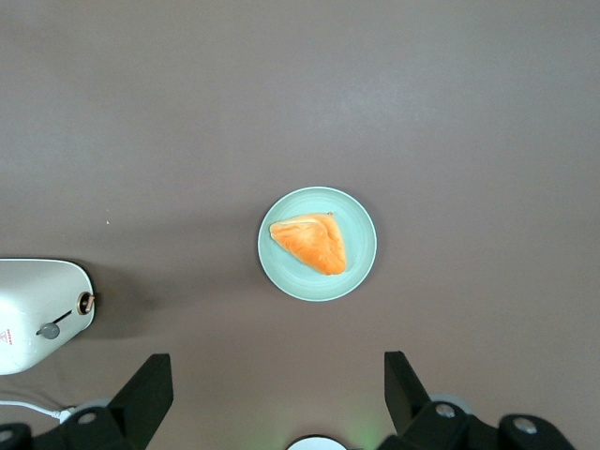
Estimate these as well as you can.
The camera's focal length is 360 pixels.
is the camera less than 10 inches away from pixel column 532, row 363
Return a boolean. False
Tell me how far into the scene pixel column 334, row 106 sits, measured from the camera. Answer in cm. Around 58.6 centimetres.
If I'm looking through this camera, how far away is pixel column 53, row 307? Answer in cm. Somewhere near 54.3 centimetres.
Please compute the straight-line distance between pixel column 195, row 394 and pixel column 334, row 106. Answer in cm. Roughly 58.9 centimetres in a straight line.
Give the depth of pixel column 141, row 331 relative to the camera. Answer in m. I'd say 0.667 metres.
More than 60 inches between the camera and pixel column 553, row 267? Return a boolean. False
